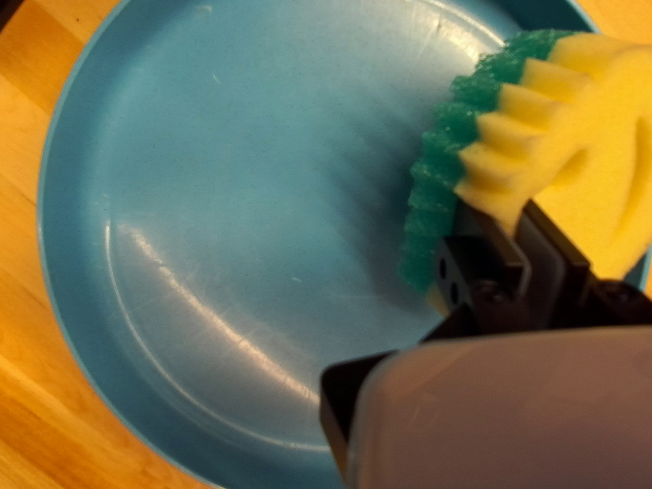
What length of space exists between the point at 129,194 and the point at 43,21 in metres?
0.083

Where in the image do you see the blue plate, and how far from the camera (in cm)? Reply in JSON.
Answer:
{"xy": [232, 181], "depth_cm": 21.4}

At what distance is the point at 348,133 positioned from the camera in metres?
0.213

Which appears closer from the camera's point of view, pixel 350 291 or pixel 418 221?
pixel 418 221

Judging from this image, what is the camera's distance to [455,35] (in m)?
0.208

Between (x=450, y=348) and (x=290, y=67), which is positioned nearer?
(x=450, y=348)

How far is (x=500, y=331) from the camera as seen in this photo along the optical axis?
0.333 ft

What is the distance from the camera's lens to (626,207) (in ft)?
0.562

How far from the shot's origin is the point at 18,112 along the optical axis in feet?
0.685

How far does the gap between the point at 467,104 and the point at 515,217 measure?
40 millimetres

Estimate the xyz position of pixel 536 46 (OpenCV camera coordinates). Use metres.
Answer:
(0.065, -0.061, 0.151)

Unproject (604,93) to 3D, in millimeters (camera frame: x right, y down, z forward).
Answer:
(78, -43, 140)

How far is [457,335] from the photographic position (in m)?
0.108

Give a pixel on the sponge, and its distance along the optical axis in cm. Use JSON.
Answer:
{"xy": [639, 108], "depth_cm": 14.8}

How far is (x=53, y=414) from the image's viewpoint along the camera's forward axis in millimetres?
231

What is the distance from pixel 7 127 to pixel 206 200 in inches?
3.77

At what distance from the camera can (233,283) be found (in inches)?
8.73

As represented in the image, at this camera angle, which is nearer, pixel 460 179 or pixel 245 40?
pixel 460 179
